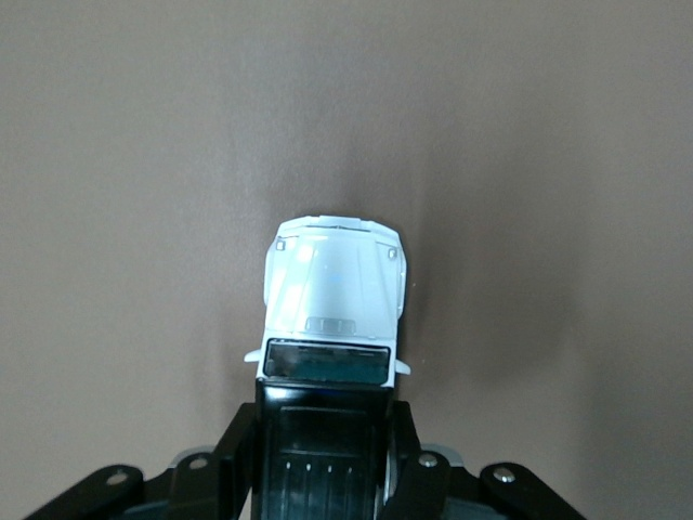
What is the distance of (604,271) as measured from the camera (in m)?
0.169

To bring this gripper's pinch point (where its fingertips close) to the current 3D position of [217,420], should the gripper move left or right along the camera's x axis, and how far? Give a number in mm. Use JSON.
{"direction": "left", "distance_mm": 45}

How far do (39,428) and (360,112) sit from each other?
0.187 m

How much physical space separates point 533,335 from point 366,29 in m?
0.138

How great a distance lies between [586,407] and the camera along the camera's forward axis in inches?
6.87

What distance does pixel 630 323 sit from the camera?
17.1 centimetres

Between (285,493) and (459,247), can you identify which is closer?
(285,493)

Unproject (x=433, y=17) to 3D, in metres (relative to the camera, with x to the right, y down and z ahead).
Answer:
(0.032, -0.094, 0.159)

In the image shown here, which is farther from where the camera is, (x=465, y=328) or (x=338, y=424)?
(x=465, y=328)

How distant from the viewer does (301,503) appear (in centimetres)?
13.1

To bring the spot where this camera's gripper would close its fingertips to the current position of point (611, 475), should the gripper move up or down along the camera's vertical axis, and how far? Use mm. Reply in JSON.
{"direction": "down", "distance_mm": 28}

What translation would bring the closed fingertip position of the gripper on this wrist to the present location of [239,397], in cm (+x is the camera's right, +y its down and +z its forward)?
(-3.6, -0.7, 1.0)

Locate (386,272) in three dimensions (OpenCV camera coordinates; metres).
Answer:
(0.013, 0.003, 0.148)

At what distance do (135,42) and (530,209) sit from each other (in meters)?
0.167

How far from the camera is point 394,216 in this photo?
0.167 m

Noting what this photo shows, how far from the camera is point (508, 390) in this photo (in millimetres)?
174

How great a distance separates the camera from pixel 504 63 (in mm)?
161

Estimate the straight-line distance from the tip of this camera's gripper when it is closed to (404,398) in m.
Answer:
0.035

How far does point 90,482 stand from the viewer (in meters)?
0.106

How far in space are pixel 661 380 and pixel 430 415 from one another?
0.097 metres

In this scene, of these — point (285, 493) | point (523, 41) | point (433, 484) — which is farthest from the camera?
point (523, 41)

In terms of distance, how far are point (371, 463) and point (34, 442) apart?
0.148 m

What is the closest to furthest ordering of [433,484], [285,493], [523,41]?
[433,484] → [285,493] → [523,41]

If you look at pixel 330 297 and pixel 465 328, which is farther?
pixel 465 328

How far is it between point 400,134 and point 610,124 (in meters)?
0.082

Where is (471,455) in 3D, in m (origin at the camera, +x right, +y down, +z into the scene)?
(0.052, 0.081, 0.178)

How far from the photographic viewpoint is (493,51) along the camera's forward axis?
160 mm
